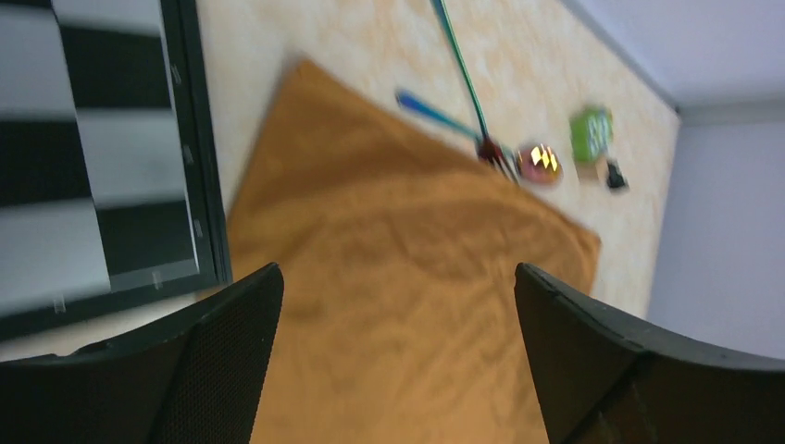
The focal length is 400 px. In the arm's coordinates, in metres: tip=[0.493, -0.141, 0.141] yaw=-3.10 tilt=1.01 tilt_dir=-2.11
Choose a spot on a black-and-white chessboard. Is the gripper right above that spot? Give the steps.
Black-and-white chessboard: at (102, 233)
Spot straight below the gripper: (269, 242)
Error right in the image: about -0.082 m
Error up in the image: about 0.012 m
Image right, in the arm's axes = (cos(yaw), sin(yaw)) = (cos(-3.10), sin(-3.10)) = (-0.999, -0.042)
Image up, in the arm's axes = (-sin(yaw), cos(yaw)) = (0.042, -0.999)
Move = error right * image right + error up * image up = -0.082 * (-0.999, -0.042) + 0.012 * (0.042, -0.999) = (0.082, -0.009) m
Target = tip + move = (0.493, -0.141) + (0.082, -0.009) = (0.575, -0.150) m
Length of the move = sqrt(0.082^2 + (-0.009)^2) = 0.082 m
Lined up (within 0.02 m)? 0.082 >= 0.02, so no
